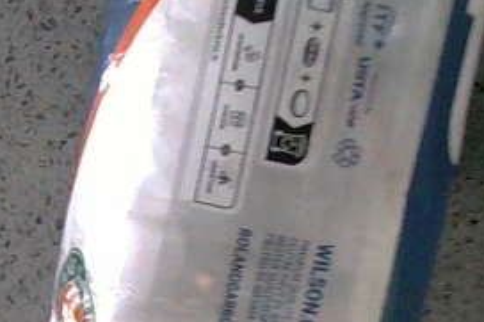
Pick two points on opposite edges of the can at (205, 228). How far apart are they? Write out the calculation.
True size ≈ 6.6 cm
Opposite edges: (70, 205), (431, 267)
Size in pixels = √((431 - 70)² + (267 - 205)²) = 366 px
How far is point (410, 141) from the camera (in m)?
0.118
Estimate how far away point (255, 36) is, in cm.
11.1
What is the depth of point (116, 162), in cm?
12.0
